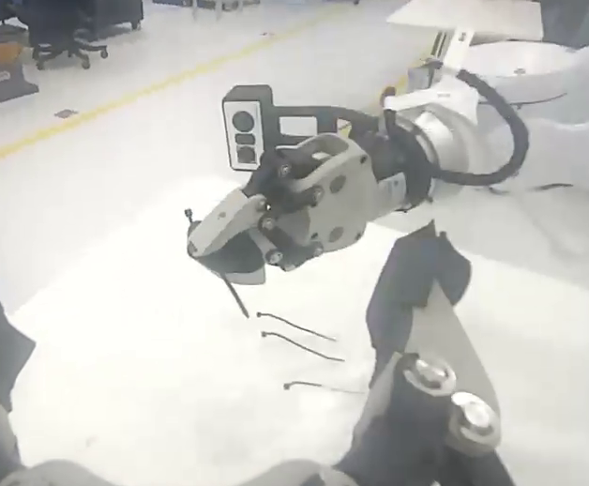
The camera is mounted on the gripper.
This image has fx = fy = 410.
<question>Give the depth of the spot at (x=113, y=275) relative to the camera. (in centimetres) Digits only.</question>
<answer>51.6</answer>
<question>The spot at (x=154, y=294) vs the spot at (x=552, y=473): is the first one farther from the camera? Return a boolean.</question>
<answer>True</answer>
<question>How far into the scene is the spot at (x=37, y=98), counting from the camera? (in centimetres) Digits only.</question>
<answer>252.1</answer>
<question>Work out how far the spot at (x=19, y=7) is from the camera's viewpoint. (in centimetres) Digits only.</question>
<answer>284.3</answer>
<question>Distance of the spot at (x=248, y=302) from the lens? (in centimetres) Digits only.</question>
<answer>52.1</answer>
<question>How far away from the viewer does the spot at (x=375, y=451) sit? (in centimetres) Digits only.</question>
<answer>7.6</answer>
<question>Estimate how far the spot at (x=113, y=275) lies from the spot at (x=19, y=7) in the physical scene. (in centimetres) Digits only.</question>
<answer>362.8</answer>
